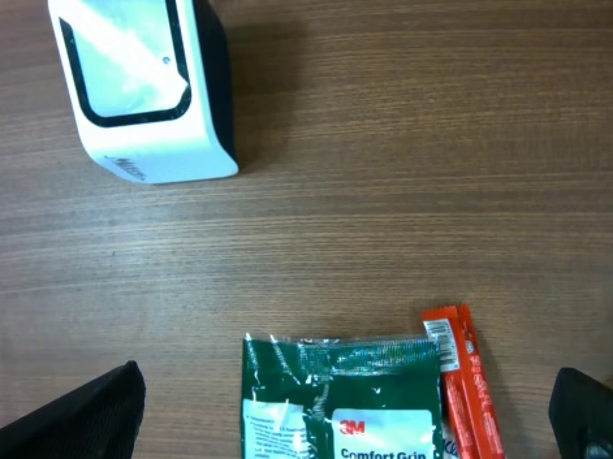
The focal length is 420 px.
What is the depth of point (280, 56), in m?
0.313
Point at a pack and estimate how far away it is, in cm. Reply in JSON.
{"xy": [341, 395], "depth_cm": 26.0}
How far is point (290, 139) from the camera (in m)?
0.306
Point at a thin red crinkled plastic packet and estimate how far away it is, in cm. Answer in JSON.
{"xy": [448, 323], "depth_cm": 26.9}
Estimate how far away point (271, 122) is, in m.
0.309
